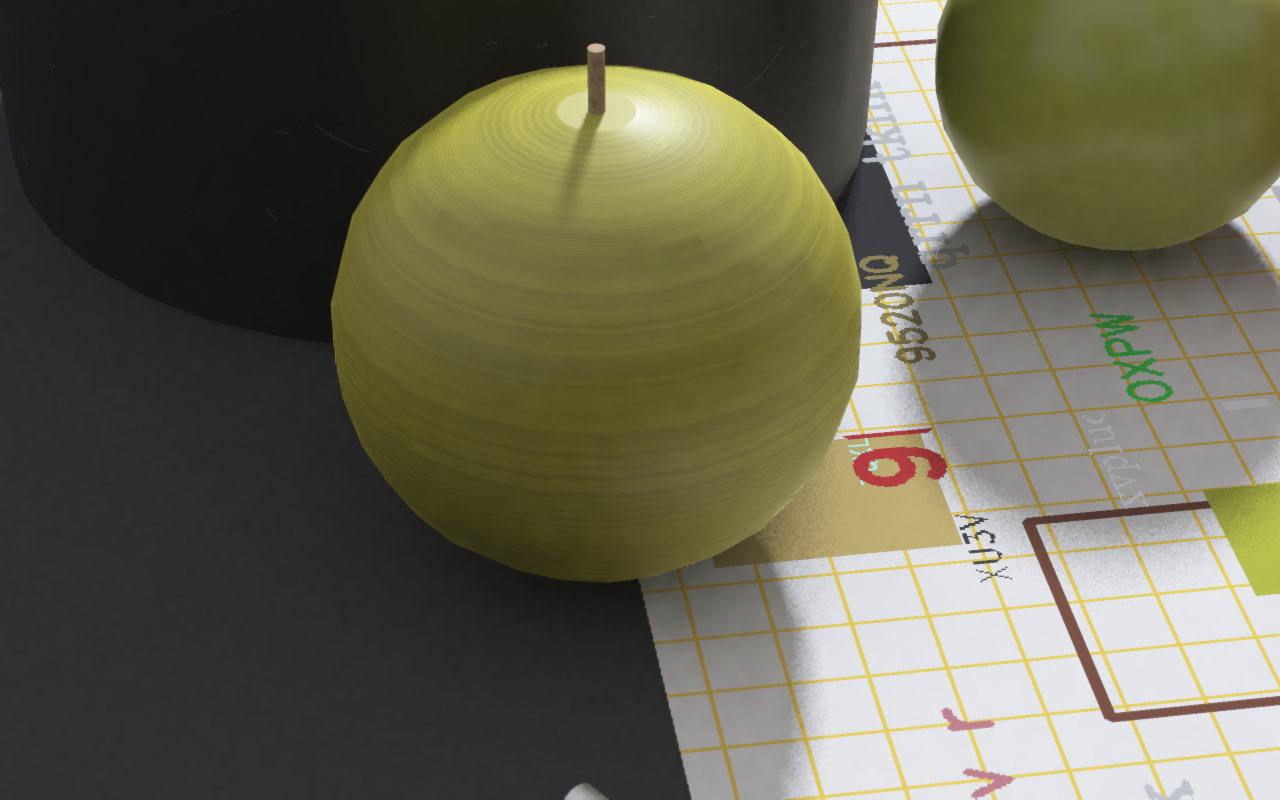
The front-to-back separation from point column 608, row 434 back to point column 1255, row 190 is 9.8cm.
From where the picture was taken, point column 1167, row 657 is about 42.1cm away.
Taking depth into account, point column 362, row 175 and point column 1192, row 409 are 14.3cm apart.
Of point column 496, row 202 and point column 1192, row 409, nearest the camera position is point column 496, row 202.
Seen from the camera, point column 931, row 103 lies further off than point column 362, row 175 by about 8.9cm.
